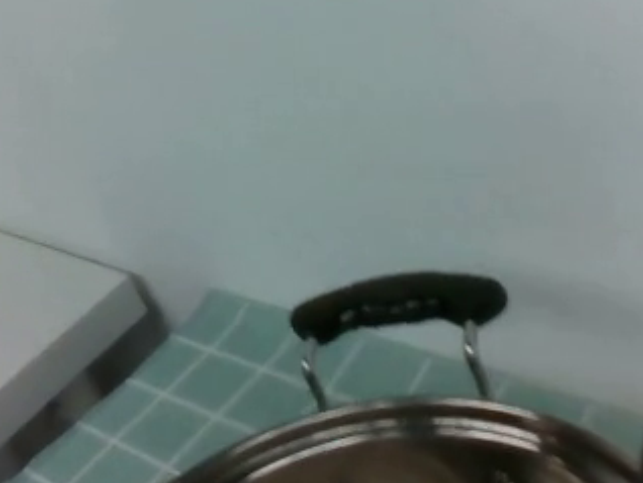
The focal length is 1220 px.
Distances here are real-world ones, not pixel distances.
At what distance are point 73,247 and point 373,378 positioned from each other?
0.952 feet

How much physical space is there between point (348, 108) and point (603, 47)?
0.148 metres

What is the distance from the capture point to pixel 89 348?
0.836 meters

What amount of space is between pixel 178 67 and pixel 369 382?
199 millimetres

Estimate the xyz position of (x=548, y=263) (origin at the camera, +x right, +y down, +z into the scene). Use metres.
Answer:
(0.101, 0.010, 0.551)

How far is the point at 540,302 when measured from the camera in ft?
1.891

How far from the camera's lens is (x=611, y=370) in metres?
0.580

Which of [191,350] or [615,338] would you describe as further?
[191,350]

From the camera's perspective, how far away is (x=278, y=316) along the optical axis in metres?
0.737

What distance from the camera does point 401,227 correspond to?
23.71 inches

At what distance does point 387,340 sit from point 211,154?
0.144 meters

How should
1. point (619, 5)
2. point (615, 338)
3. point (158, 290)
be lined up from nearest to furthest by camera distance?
1. point (619, 5)
2. point (615, 338)
3. point (158, 290)

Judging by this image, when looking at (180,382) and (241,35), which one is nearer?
(241,35)

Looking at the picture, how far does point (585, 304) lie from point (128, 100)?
279mm

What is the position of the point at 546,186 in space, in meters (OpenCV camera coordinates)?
(0.094, -0.023, 0.516)

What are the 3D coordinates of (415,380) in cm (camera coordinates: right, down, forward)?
(5.0, 7.4, 66.0)

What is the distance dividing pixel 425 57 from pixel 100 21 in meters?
0.216

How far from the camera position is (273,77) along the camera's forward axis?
58.0 cm

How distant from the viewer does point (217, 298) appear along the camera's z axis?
2.531 feet

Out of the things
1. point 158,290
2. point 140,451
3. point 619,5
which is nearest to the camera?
point 619,5

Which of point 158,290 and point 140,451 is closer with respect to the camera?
point 140,451

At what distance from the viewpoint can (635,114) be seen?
0.456m

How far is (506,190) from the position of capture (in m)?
0.534
